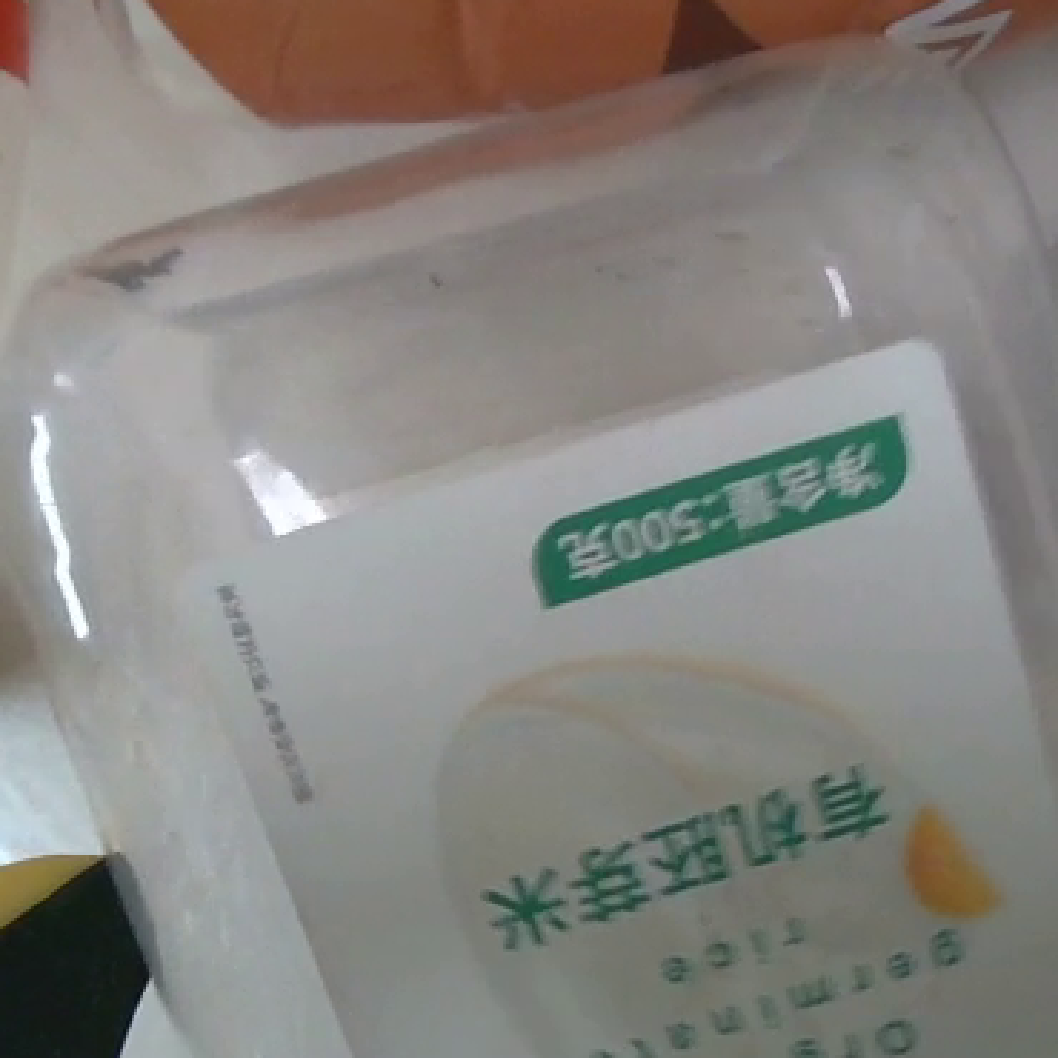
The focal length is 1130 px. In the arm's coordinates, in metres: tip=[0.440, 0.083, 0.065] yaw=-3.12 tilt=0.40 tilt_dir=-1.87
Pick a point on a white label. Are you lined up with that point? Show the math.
White label: pixel (633, 727)
Going straight down, the gripper lands at: (679, 913)
Error right in the image ~ -0.005 m
Error up in the image ~ 0.018 m
Image right, in the arm's axes = (cos(yaw), sin(yaw)) = (cos(-3.12), sin(-3.12)) = (-1.000, -0.022)
Image up, in the arm's axes = (-sin(yaw), cos(yaw)) = (0.022, -1.000)
Move = error right * image right + error up * image up = -0.005 * (-1.000, -0.022) + 0.018 * (0.022, -1.000) = (0.005, -0.018) m
New position = tip + move = (0.440, 0.083) + (0.005, -0.018) = (0.445, 0.065) m
Length of the move = sqrt(0.005**2 + (-0.018)**2) = 0.019 m
Lined up (within 0.02 m)? 0.019 < 0.02, so yes
